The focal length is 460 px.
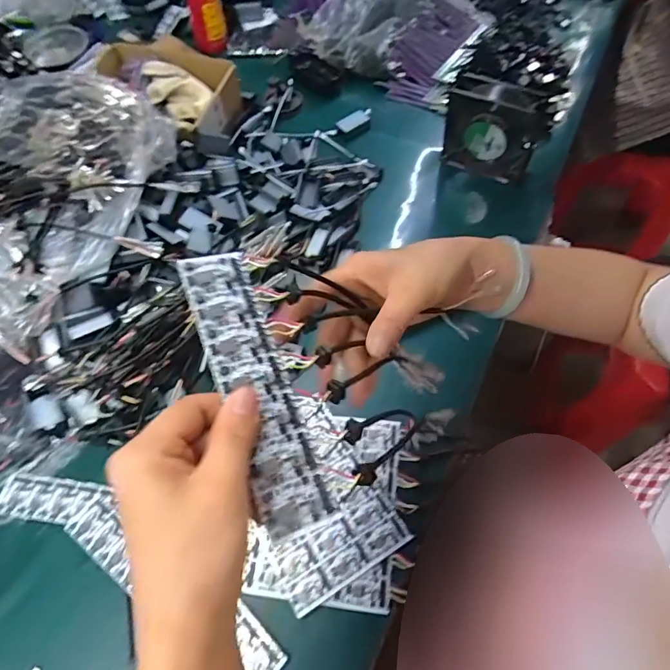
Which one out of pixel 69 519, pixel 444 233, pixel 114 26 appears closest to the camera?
pixel 69 519

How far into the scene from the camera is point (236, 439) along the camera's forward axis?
0.228 metres

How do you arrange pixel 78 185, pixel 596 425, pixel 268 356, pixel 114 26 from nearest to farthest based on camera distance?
pixel 268 356
pixel 78 185
pixel 596 425
pixel 114 26

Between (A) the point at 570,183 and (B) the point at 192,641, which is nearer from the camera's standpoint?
(B) the point at 192,641

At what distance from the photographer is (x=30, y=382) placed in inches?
20.07

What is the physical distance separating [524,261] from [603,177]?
2.810 feet

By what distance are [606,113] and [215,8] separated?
2.559ft

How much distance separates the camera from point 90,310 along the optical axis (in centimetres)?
53.0

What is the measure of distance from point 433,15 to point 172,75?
1.463ft

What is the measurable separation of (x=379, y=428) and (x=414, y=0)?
712 mm

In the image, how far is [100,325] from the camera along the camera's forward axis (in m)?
0.529

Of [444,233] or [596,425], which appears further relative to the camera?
[596,425]

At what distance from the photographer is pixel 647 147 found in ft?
3.107

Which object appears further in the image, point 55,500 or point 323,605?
point 55,500

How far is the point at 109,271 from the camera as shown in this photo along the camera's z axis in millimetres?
541

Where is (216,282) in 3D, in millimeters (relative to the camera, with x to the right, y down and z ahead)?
(-74, -33, 286)

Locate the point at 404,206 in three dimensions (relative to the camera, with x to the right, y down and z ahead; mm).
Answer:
(102, -187, 666)

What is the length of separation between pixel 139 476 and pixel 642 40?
1.138 metres

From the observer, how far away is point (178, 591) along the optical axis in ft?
0.633

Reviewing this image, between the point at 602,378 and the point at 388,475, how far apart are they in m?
0.538

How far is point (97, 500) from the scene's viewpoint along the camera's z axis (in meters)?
0.459

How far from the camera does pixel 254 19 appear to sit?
0.894m

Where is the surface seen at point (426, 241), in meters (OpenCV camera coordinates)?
(0.067, -0.068, 0.337)
